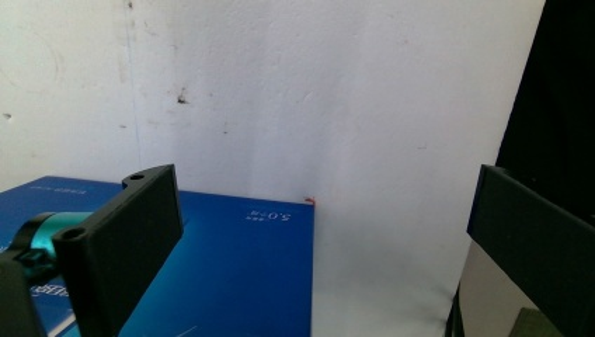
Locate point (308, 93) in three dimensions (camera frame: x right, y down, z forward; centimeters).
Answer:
(0.8, -5.9, 23.8)

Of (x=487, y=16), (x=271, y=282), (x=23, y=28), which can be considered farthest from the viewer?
(x=23, y=28)

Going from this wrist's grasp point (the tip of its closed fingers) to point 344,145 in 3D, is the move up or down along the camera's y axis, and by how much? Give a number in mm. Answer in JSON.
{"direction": "up", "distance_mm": 26}

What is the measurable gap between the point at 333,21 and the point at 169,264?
0.642 ft

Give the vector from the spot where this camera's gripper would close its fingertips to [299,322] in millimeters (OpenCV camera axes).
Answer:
(-9, 66, 32)

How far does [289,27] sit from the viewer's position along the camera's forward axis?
223 millimetres

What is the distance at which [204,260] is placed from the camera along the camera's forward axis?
18.2 cm

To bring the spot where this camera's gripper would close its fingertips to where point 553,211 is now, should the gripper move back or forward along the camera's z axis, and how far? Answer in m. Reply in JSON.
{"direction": "back", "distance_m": 0.046}

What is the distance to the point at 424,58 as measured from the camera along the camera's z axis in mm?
225

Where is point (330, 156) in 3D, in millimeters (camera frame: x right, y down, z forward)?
(27, -10, 253)

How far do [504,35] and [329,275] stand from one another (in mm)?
242

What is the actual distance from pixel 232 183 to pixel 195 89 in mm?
83

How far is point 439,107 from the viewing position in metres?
0.23

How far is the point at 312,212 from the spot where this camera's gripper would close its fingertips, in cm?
14.0

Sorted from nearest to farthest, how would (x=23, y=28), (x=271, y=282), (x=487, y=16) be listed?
(x=271, y=282)
(x=487, y=16)
(x=23, y=28)

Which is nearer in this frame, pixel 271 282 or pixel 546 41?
pixel 271 282

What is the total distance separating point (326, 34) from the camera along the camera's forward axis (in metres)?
0.22

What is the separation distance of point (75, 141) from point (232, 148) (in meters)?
0.14

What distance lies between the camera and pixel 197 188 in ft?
0.88

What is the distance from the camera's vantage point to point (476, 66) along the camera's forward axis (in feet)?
0.74

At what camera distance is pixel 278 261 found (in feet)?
0.61

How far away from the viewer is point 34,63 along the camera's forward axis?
0.24 m

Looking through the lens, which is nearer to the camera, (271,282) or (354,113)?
(271,282)

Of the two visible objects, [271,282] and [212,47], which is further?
[212,47]

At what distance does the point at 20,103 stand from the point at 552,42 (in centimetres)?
42.9

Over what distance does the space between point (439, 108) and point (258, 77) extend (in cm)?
14.2

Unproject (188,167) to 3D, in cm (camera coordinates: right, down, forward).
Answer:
(-9.4, -0.1, 26.4)
